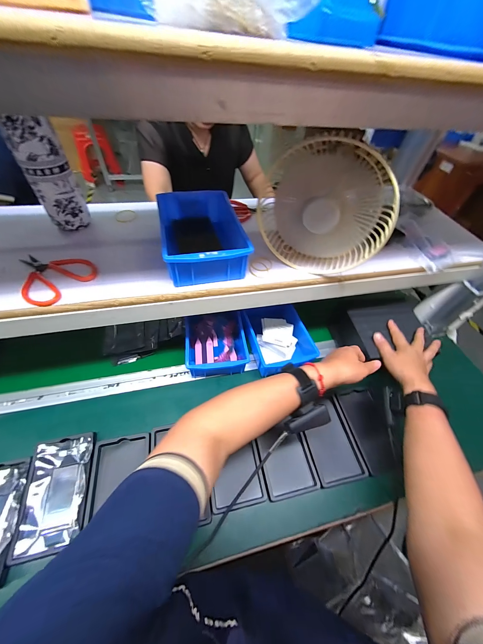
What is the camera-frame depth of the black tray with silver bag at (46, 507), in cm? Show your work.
Edges: (93, 433), (9, 565)
Real size across the line of sight ≈ 25.4 cm
Size in pixels = √((93 − 9)² + (565 − 433)²) = 156 px
Focal length ≈ 240 px
Distance from the camera = focal length × real size ÷ size in pixels = 240 × 25.4 ÷ 156 = 39.1 cm
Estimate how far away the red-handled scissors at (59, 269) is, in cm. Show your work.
Edges: (21, 262), (97, 268)
Real size across the line of sight ≈ 11.9 cm
Size in pixels = √((97 − 21)² + (268 − 262)²) = 76 px
Distance from the camera = focal length × real size ÷ size in pixels = 240 × 11.9 ÷ 76 = 37.6 cm
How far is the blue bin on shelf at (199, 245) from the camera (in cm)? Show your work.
Edges: (161, 246), (253, 246)
Real size across the line of sight ≈ 16.3 cm
Size in pixels = 253 − 161 = 92 px
Distance from the camera = focal length × real size ÷ size in pixels = 240 × 16.3 ÷ 92 = 42.5 cm
